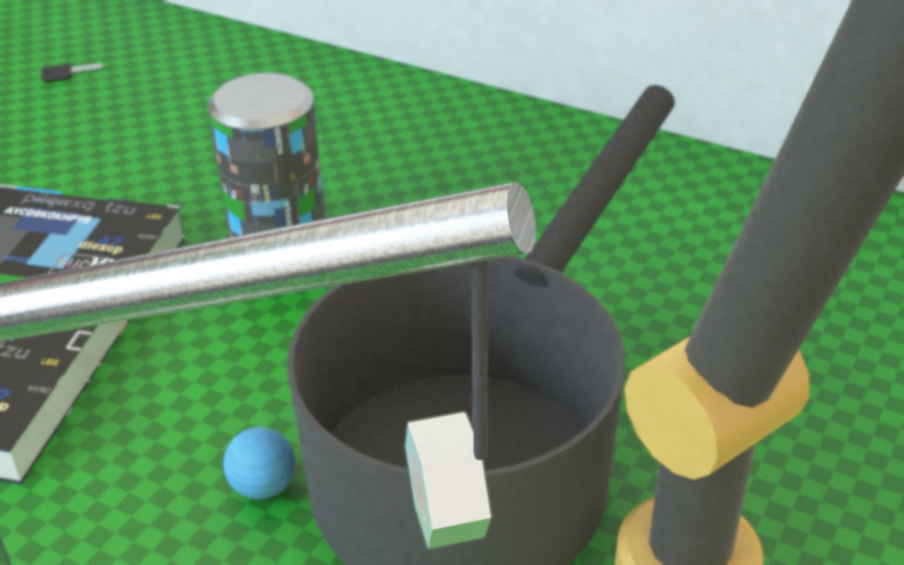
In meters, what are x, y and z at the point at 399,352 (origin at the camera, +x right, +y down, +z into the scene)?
(-0.031, 0.041, 0.694)

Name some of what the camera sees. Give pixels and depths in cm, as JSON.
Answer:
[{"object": "can", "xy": [267, 153], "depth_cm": 73.5}, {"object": "pot", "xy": [424, 371], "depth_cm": 71.0}]

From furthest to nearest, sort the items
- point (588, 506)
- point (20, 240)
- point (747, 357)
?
point (20, 240) > point (588, 506) > point (747, 357)

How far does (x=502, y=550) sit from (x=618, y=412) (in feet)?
0.294

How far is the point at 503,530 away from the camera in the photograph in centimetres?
56.0

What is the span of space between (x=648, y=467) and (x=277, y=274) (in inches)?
18.10

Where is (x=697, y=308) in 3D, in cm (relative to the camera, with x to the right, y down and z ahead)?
(15.9, 1.7, 76.6)

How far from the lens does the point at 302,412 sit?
0.565m

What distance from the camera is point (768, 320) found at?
0.442 m

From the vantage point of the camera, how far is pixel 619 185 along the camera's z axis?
70.0cm

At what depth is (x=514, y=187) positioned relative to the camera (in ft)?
0.717

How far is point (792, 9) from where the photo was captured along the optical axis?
0.829m

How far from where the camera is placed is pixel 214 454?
2.208 ft

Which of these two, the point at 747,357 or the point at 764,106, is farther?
the point at 764,106

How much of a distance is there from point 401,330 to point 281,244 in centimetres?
45.1

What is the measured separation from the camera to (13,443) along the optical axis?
0.646 m

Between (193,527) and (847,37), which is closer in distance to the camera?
(847,37)

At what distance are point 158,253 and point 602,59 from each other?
72.0cm
